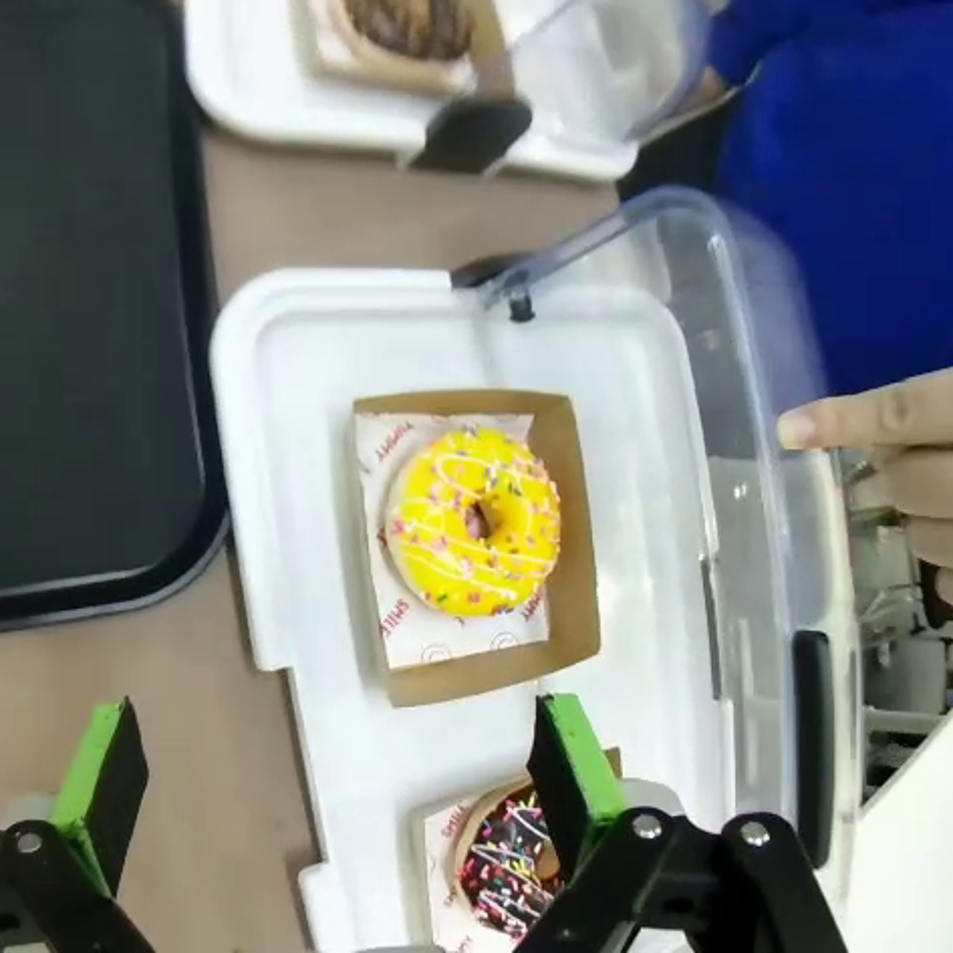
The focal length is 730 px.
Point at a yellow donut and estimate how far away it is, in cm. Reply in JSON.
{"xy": [474, 508], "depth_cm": 36.3}
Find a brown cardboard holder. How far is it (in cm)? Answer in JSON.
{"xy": [484, 671], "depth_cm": 35.9}
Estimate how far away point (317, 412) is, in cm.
35.0
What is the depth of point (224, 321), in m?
0.32
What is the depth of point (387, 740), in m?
0.35
